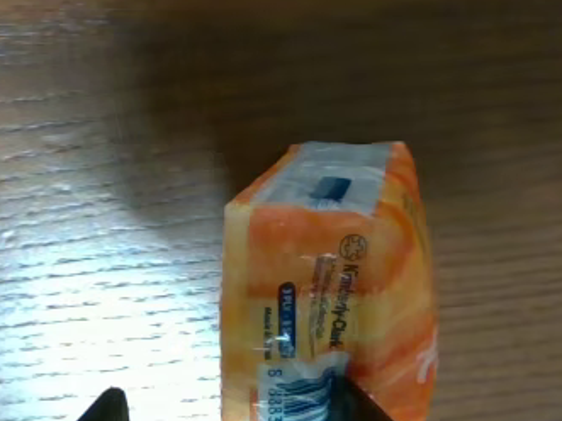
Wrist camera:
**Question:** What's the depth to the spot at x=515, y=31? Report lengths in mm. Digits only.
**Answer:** 126

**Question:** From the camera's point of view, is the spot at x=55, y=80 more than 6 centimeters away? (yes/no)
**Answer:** yes

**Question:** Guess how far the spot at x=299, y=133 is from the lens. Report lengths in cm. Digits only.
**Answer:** 12.4

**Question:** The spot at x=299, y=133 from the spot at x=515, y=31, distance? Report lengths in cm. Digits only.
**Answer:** 5.1

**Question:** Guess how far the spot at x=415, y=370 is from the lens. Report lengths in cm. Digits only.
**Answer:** 9.9

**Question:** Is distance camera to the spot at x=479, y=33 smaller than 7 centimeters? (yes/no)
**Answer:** no

